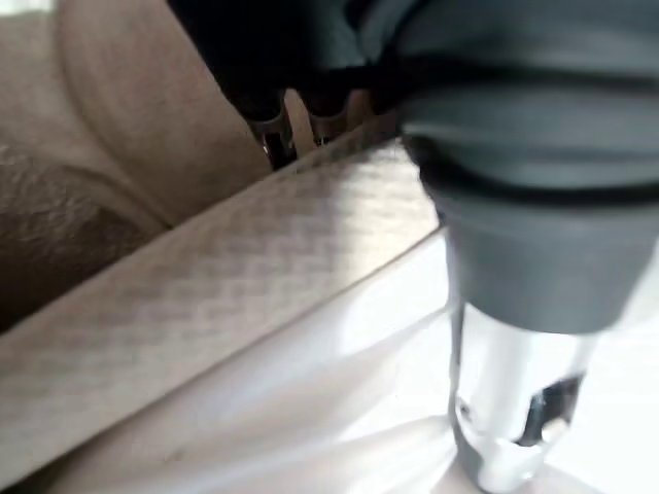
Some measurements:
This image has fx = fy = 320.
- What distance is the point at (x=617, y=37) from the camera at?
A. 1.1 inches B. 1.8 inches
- B. 1.8 inches
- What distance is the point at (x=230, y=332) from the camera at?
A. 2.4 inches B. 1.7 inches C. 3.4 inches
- C. 3.4 inches
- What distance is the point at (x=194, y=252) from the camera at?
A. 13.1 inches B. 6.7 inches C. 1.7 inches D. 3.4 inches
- D. 3.4 inches
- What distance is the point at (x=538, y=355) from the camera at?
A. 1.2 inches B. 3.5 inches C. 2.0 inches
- B. 3.5 inches
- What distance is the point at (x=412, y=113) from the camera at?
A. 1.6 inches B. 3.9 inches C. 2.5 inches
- C. 2.5 inches
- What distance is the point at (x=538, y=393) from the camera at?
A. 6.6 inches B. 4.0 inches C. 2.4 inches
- B. 4.0 inches
